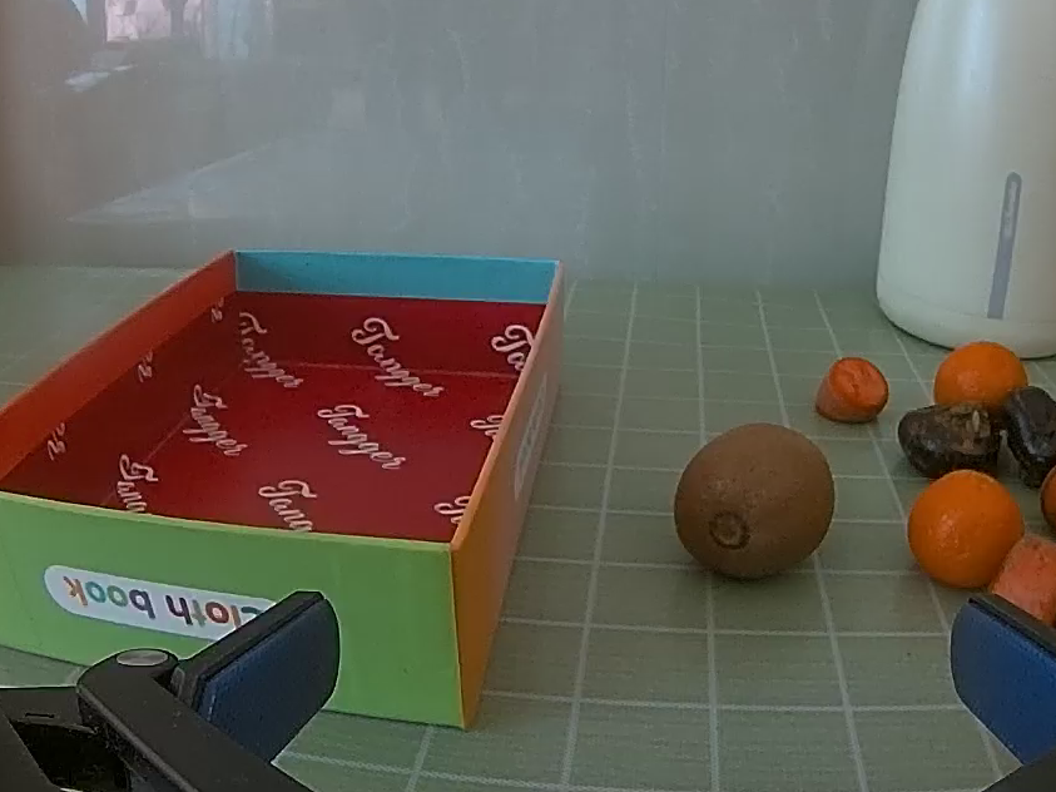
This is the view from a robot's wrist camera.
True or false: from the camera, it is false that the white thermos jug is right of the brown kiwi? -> false
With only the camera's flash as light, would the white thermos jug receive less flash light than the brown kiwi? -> yes
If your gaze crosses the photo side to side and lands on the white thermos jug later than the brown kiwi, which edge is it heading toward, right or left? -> right
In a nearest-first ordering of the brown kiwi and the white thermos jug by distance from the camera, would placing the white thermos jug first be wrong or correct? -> wrong
